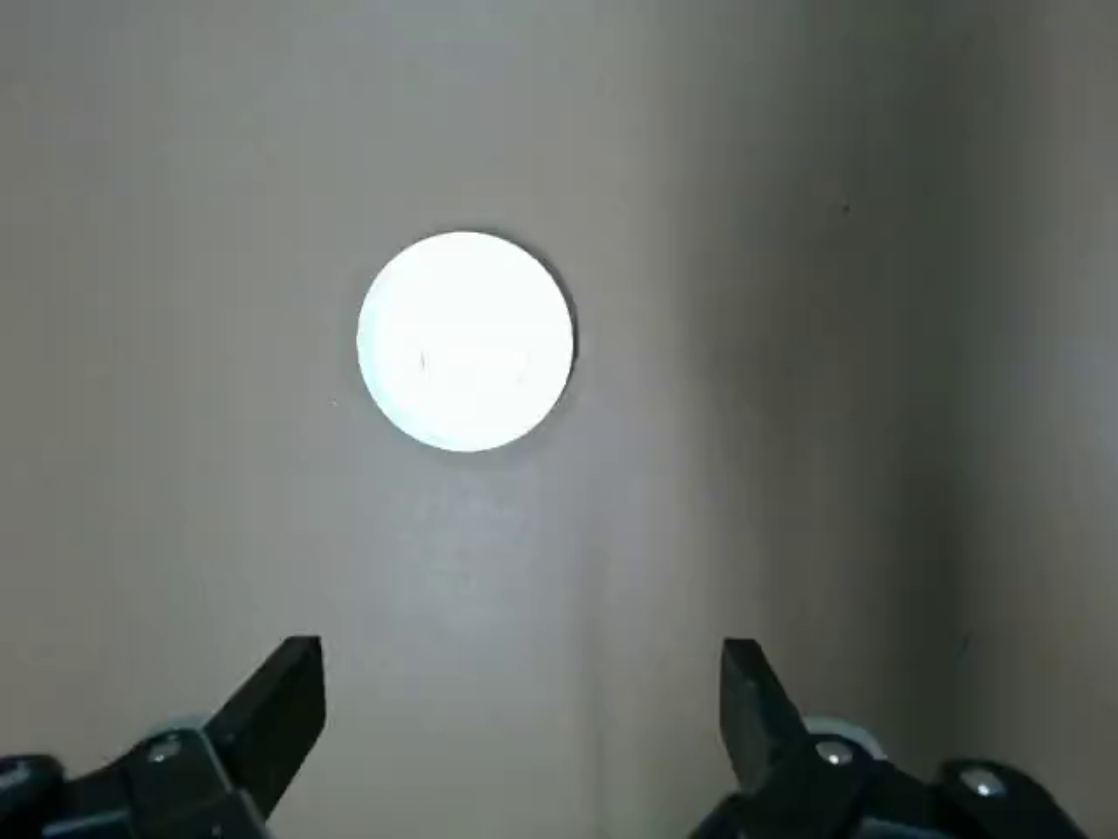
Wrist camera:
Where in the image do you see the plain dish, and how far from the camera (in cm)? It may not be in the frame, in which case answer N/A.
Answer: (x=467, y=343), 59.0 centimetres
